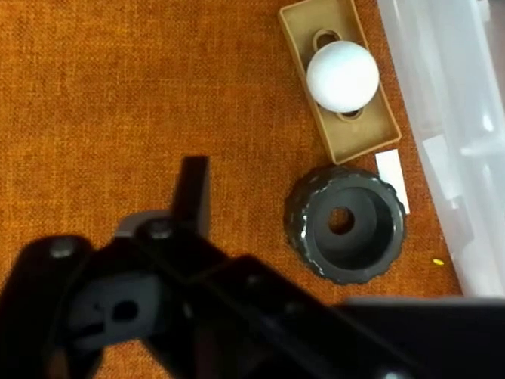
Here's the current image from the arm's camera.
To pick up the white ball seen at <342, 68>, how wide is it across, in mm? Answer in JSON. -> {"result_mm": 36}
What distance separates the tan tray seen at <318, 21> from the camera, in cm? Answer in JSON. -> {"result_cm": 30.5}
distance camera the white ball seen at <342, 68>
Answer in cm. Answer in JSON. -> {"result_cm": 27.5}
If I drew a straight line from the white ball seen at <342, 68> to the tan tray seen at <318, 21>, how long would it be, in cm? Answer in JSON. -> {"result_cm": 4.2}
